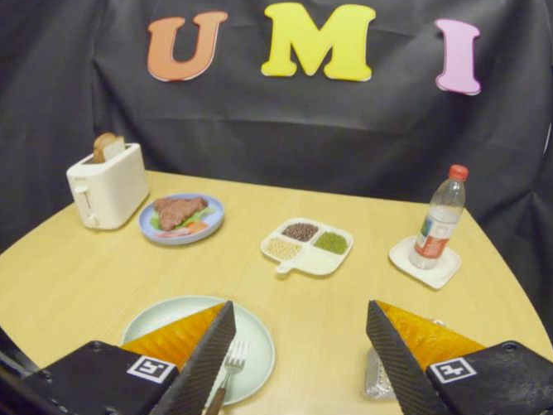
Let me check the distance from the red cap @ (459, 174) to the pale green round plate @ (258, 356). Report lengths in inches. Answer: 17.2in
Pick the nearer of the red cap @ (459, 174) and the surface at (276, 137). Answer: The red cap @ (459, 174)
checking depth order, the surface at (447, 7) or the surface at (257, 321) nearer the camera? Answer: The surface at (257, 321)
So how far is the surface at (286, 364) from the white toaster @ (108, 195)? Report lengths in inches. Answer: 19.9in
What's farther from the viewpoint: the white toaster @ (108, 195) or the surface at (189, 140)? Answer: The surface at (189, 140)
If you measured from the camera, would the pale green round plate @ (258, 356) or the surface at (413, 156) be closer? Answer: The pale green round plate @ (258, 356)
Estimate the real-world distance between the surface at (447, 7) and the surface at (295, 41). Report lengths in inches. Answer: 21.7in
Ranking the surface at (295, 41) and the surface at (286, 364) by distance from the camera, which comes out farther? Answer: The surface at (295, 41)
